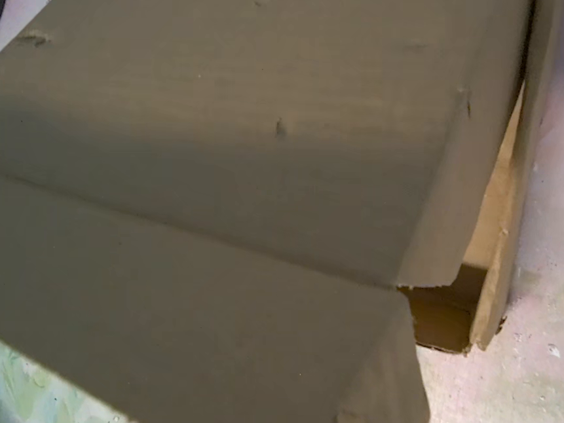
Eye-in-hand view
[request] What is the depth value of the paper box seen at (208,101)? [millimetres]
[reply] Roughly 169 millimetres.
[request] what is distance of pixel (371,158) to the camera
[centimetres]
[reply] About 12.2 centimetres.
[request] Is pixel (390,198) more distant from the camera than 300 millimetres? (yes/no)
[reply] no
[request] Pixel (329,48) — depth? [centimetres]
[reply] About 15.6 centimetres.
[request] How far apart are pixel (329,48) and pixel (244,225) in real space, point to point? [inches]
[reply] Close to 2.8 inches.
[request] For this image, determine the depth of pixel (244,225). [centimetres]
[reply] About 12.4 centimetres.
